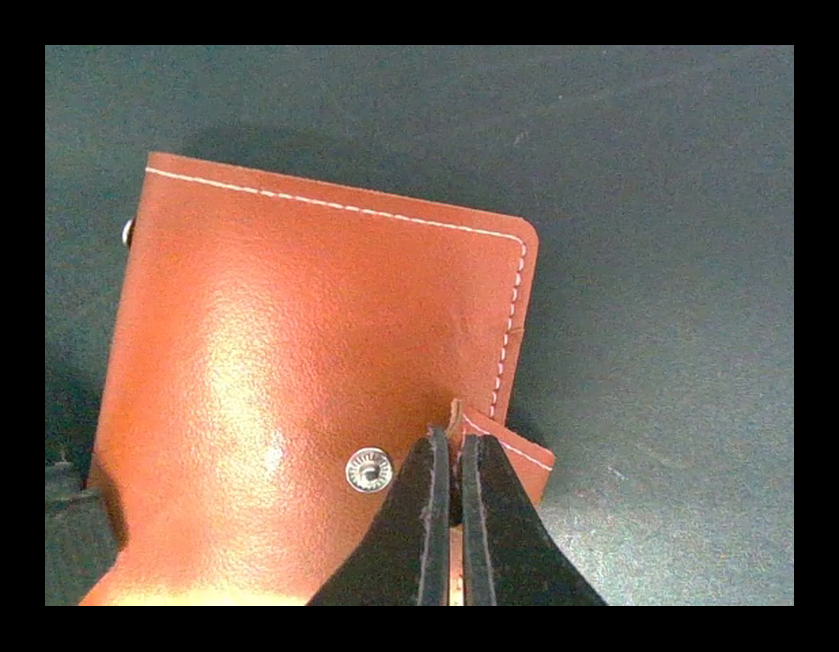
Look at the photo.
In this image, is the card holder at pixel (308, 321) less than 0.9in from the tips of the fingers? No
